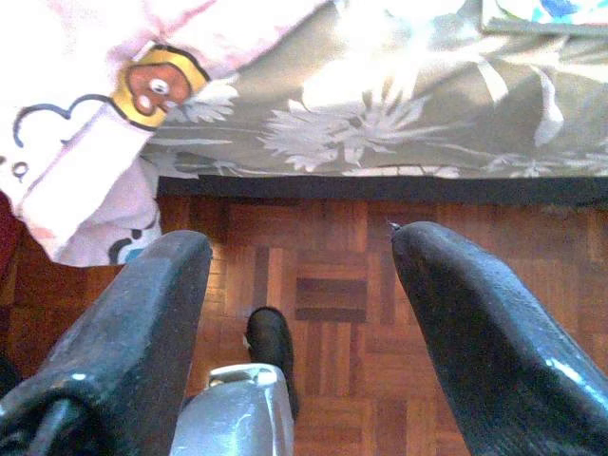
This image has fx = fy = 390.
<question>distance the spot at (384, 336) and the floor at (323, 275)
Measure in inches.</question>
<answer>Estimated: 6.1 in.</answer>
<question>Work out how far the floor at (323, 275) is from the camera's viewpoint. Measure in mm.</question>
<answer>Somewhere near 697 mm.</answer>
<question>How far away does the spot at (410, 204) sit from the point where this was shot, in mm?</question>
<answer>I'd say 696 mm.</answer>
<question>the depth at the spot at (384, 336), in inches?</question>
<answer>27.0 in or so.</answer>
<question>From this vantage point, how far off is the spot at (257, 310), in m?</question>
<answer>0.692 m or so.</answer>
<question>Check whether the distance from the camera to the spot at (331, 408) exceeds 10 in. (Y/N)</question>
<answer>Y</answer>
